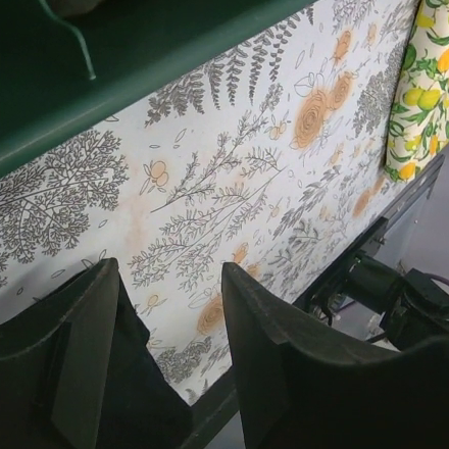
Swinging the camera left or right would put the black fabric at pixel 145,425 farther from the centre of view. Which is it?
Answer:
right
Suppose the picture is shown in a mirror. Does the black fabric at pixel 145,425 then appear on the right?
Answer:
yes
